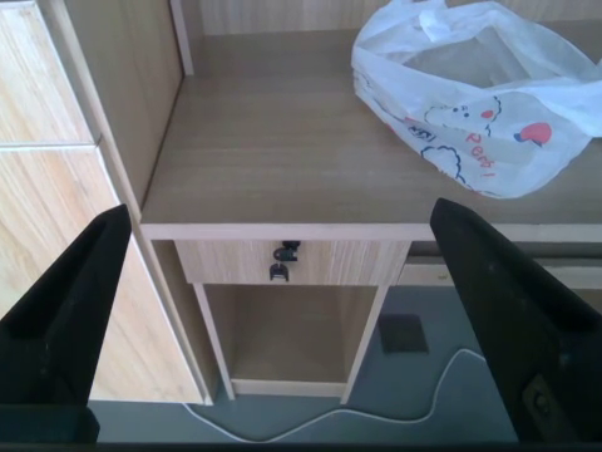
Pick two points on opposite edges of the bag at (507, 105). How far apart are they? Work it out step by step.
Physical size ≈ 25.8 cm
Edges: (355, 42), (590, 140)
Size in the image = sqrt((590 - 355)^2 + (140 - 42)^2) = 255 px
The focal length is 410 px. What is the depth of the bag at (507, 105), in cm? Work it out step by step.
Depth = focal length * physical size / size in the image = 410 * 25.8 / 255 = 41.5 cm
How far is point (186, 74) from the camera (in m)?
0.63
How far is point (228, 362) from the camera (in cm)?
85.0
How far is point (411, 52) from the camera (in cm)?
53.5
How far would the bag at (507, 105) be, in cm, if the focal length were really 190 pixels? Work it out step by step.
Depth = focal length * physical size / size in the image = 190 * 25.8 / 255 = 19.2 cm
